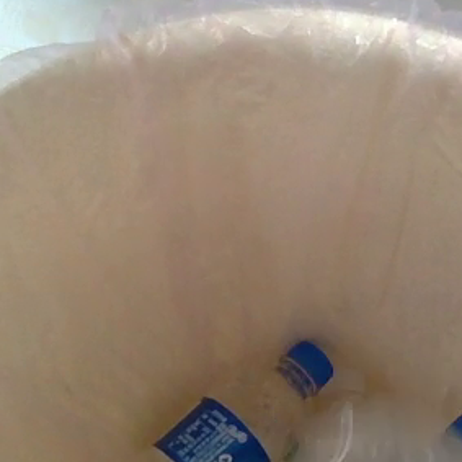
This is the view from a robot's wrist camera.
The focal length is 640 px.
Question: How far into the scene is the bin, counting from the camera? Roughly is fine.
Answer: 26 centimetres

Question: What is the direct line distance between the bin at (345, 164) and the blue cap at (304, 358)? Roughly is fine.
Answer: 16 centimetres

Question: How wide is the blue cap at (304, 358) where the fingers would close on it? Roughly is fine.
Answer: 3 centimetres

